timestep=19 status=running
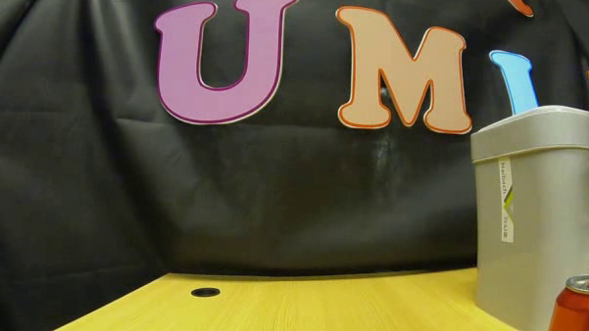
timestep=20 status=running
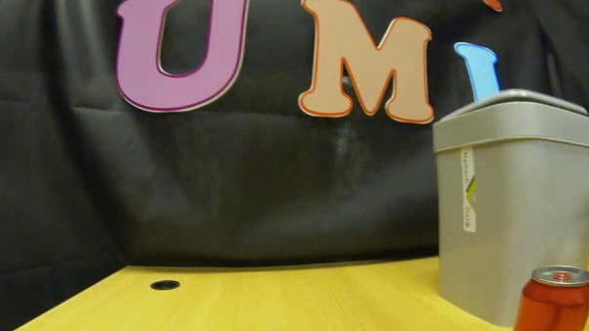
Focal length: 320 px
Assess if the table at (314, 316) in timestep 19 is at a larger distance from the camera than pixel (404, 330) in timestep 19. Yes.
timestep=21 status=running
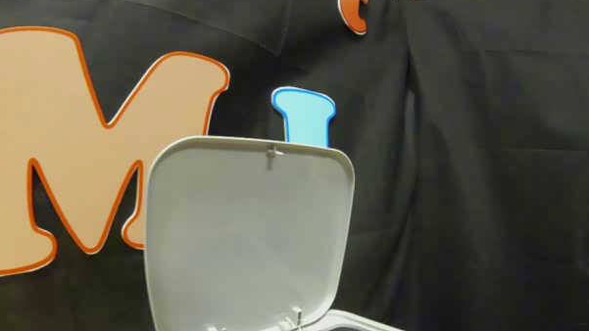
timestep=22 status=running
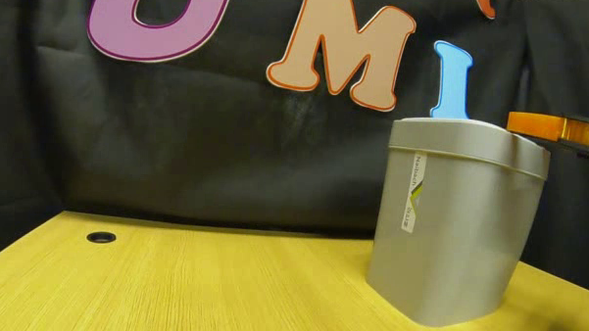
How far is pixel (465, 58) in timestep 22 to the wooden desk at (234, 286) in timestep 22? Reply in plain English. About 0.819 m.
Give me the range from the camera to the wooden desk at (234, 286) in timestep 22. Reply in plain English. Close to 0.390 m.
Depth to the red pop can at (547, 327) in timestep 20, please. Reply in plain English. The red pop can at (547, 327) in timestep 20 sits about 0.129 m away.
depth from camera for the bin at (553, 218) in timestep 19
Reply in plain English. Approximately 0.250 m.
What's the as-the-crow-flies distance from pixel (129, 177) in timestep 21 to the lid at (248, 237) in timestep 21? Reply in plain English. I get 0.194 m.
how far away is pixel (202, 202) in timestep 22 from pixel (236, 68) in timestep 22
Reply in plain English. It's about 0.287 m.
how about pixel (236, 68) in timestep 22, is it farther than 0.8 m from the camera No.
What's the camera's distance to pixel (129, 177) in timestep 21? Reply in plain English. About 0.324 m from the camera.
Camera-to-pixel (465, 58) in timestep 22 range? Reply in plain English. Close to 0.713 m.
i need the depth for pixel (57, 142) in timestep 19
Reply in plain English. It's roughly 0.491 m from the lens.
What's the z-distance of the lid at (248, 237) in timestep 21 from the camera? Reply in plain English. 0.216 m.
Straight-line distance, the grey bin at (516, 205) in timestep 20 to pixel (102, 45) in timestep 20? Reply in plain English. Best guess: 0.734 m.
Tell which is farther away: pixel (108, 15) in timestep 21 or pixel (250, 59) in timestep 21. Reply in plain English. Pixel (250, 59) in timestep 21 is further away.
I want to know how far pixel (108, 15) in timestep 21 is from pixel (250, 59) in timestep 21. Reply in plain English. About 0.227 m, straight-line.
